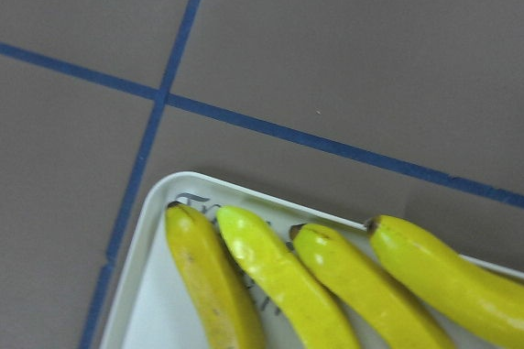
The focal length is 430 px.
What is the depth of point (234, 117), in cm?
34.2
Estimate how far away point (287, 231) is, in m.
0.323
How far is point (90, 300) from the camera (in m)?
0.332
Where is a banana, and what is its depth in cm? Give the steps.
Location: (223, 302)
Endpoints: (187, 287), (234, 267)
Span in pixels = √((234 − 187)² + (287 − 267)²) = 51 px
True span ≈ 3.5 cm
Depth = focal length × true span / span in pixels = 430 × 3.5 / 51 = 29.5 cm
